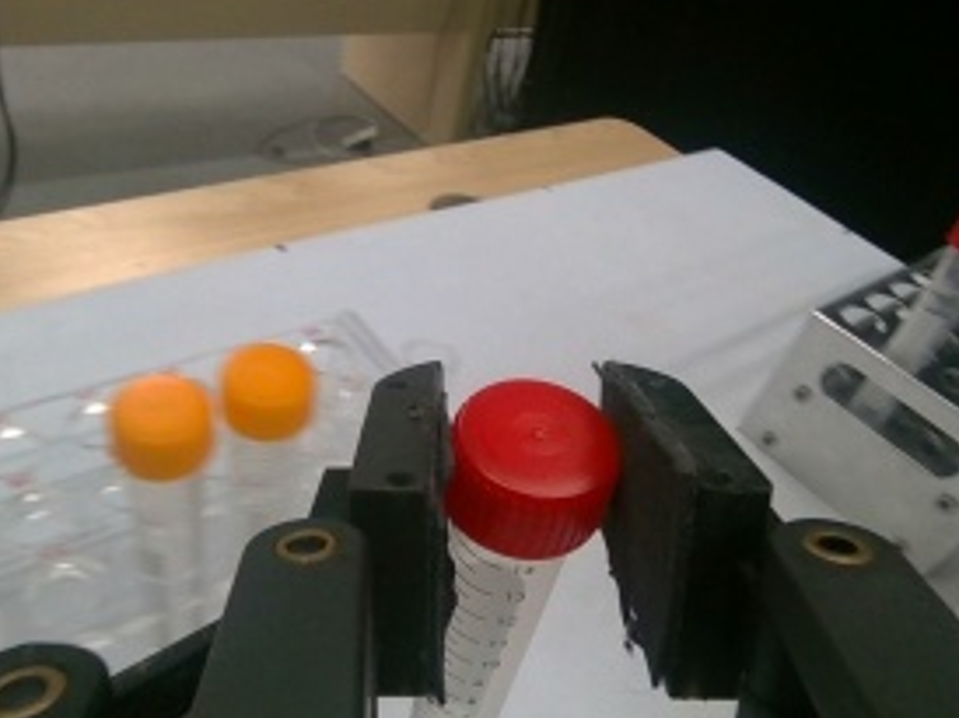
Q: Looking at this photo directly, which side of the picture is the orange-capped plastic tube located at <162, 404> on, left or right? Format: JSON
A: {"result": "left"}
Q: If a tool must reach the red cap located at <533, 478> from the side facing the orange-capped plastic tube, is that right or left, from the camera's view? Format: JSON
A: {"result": "left"}
